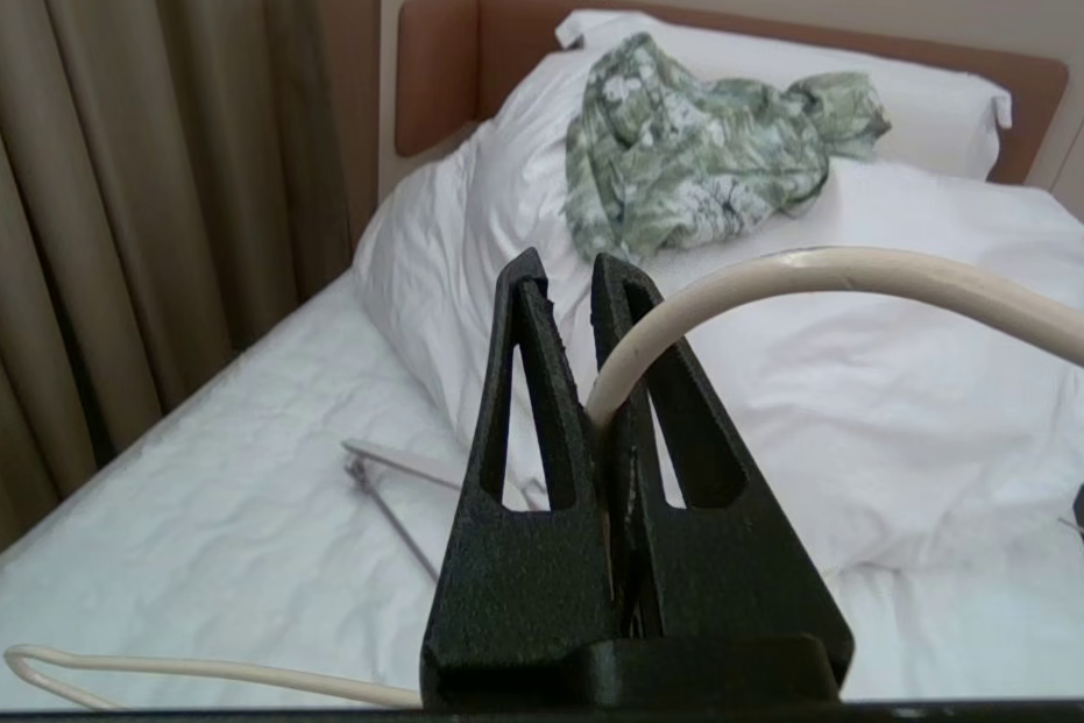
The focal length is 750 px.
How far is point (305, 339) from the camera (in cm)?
122.2
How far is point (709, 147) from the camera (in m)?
0.894
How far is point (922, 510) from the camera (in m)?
0.843
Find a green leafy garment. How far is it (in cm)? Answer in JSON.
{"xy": [696, 154], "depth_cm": 88.8}
